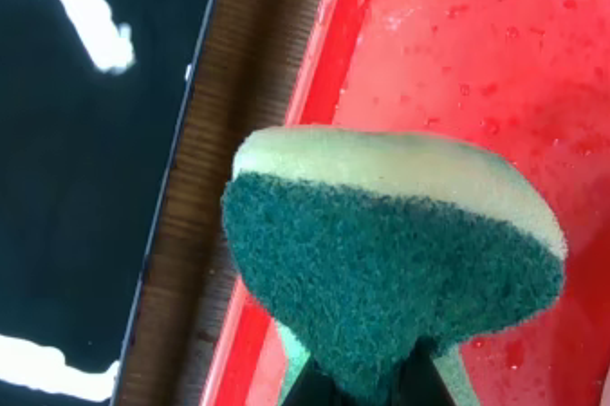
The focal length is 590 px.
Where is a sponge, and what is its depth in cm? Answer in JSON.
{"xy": [397, 239], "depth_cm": 8.1}
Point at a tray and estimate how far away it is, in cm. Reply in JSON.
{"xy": [582, 17], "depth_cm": 18.3}
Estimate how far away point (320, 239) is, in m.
0.081
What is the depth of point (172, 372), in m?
0.192
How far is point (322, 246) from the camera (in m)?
0.081
